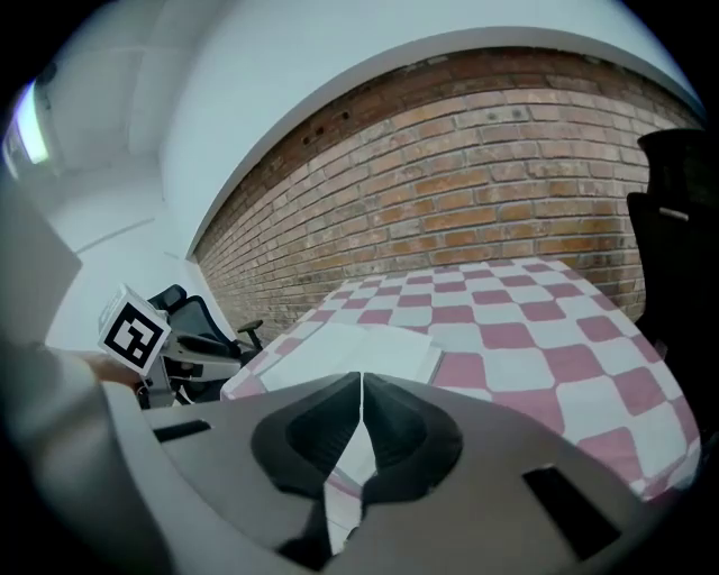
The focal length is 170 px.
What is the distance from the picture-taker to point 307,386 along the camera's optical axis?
3.15 inches

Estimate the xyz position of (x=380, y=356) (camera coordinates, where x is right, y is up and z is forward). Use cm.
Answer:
(3.0, -11.1, 26.7)

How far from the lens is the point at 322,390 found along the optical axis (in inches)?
3.08

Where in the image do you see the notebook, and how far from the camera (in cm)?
[349,359], 28.4 cm

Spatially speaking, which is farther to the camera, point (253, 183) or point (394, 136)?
point (253, 183)

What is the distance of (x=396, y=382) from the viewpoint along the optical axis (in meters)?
0.089

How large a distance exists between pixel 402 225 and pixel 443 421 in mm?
582

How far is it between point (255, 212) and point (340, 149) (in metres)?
0.628

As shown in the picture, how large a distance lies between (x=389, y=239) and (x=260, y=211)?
74.5 cm

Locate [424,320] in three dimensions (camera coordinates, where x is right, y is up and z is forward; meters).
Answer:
(0.128, -0.065, 0.334)

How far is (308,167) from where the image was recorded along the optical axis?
0.597 m

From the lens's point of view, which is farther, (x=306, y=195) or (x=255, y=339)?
(x=255, y=339)

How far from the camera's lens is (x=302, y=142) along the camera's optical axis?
54.9cm

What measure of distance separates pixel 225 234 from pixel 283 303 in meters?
0.754

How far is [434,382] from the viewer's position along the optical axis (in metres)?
0.202

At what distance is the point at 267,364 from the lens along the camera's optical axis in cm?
33.8

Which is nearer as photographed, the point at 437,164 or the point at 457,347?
the point at 457,347

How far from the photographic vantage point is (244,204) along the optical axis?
85.3 centimetres
